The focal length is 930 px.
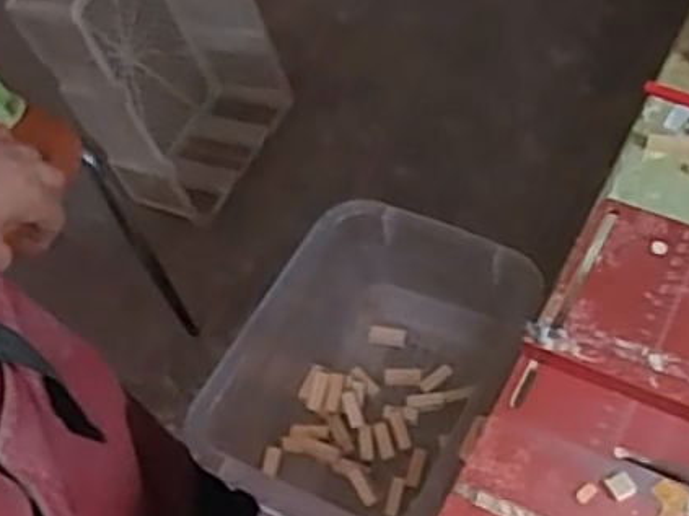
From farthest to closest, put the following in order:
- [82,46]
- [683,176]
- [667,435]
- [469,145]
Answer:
[469,145]
[82,46]
[683,176]
[667,435]

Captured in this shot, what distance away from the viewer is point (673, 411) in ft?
1.44

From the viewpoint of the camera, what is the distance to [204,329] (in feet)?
5.05

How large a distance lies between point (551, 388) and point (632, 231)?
10.7 centimetres

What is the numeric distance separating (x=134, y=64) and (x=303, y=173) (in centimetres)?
33.3

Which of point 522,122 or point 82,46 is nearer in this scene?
point 82,46

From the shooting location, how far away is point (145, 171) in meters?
1.57

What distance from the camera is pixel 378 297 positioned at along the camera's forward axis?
793 millimetres

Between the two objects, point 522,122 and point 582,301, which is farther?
point 522,122

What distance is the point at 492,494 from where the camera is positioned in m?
0.44

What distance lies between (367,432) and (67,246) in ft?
3.34

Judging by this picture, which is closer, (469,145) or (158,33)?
(158,33)

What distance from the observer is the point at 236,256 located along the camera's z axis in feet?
5.30

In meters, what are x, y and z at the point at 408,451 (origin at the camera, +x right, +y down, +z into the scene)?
(0.049, 0.149, 0.710)

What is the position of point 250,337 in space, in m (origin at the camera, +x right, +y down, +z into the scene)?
(-0.065, 0.056, 0.660)

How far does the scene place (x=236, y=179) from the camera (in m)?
1.70

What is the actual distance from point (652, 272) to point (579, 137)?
1.30 m

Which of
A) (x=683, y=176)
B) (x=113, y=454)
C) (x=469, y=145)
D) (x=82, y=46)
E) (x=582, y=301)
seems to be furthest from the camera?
(x=469, y=145)

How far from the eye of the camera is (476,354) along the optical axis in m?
0.75

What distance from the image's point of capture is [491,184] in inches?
71.09

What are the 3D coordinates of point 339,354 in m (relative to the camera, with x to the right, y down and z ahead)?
(-0.004, 0.080, 0.772)

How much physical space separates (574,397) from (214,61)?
4.353 ft

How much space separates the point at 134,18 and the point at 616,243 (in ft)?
4.21
